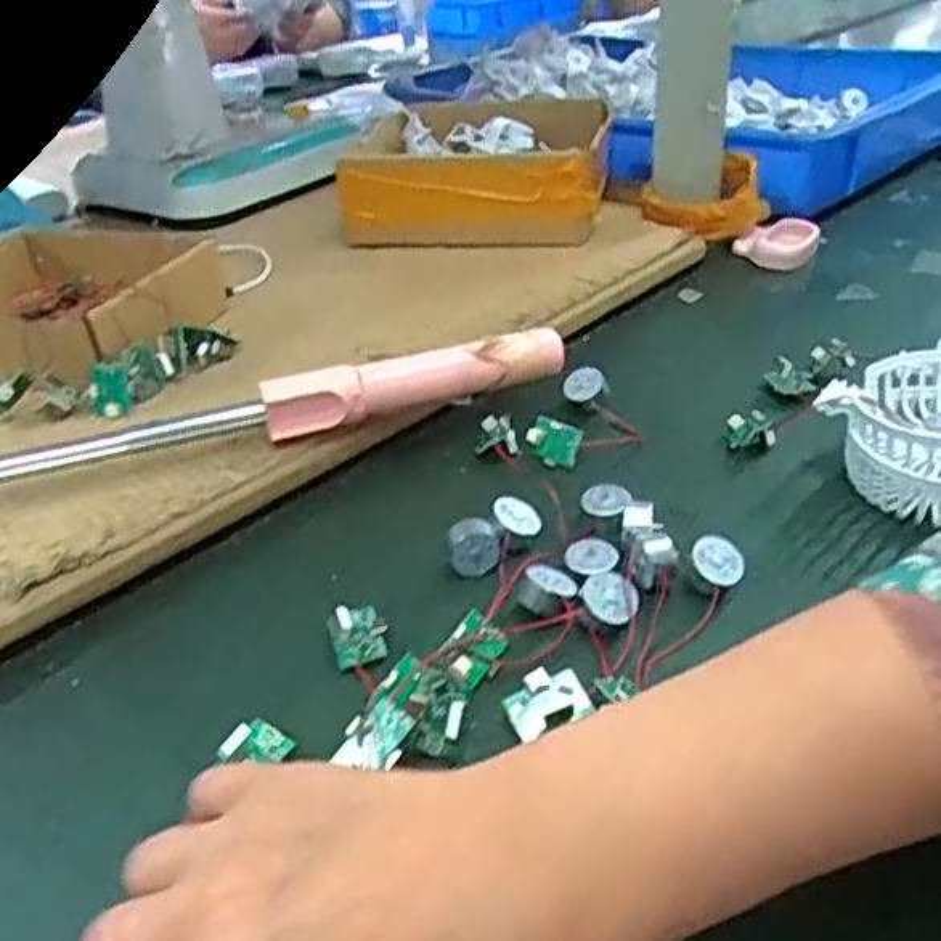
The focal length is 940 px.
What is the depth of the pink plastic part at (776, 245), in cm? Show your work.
Opposite edges: (732, 253), (819, 227)
True size ≈ 7.0 cm
Size in pixels = √((819 - 732)² + (253 - 227)²) = 91 px
Depth = focal length · true size / size in pixels = 940 · 7.0 / 91 = 72.3 cm
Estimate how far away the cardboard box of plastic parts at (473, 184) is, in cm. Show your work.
Opposite edges: (336, 171), (608, 171)
True size ≈ 22.3 cm
Size in pixels = 608 - 336 = 272 px
Depth = focal length · true size / size in pixels = 940 · 22.3 / 272 = 77.1 cm
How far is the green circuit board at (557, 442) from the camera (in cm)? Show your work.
Opposite edges: (525, 434), (578, 454)
True size ≈ 3.1 cm
Size in pixels = √((578 - 525)² + (454 - 434)²) = 57 px
Depth = focal length · true size / size in pixels = 940 · 3.1 / 57 = 51.1 cm
